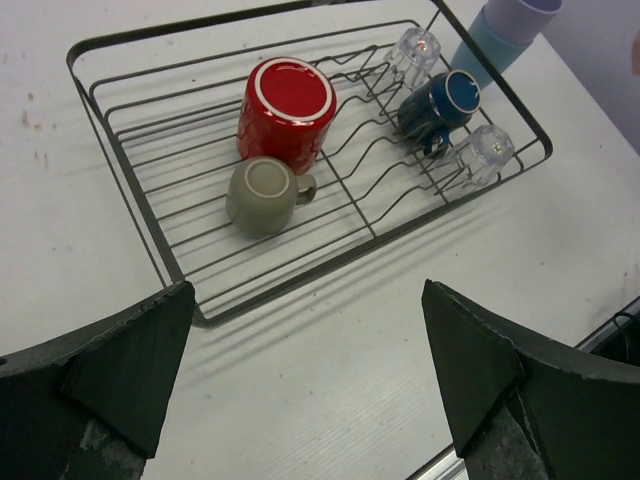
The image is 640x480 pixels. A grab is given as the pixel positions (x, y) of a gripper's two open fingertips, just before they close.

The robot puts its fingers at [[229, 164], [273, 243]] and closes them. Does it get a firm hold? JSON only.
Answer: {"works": true}

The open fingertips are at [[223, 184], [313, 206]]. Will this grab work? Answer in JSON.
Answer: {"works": true}

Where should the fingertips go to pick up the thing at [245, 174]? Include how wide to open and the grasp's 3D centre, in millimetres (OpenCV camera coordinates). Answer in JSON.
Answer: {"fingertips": [[222, 189], [313, 206]], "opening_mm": 87, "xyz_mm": [-54, -43, 370]}

